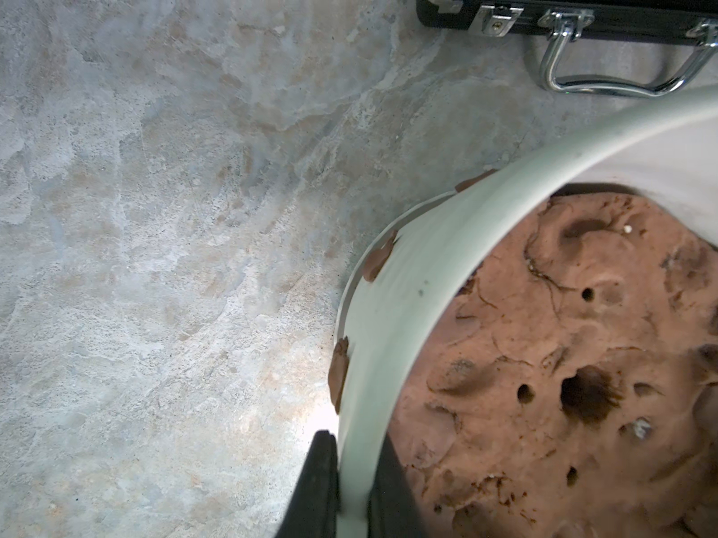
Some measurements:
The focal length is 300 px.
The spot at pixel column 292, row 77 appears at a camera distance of 22.6 cm.
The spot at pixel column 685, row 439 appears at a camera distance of 12.7 cm.
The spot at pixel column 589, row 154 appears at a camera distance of 6.3 cm.
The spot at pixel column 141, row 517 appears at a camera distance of 24.1 cm.
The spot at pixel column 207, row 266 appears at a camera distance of 23.1 cm.
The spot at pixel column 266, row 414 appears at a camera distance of 24.1 cm.
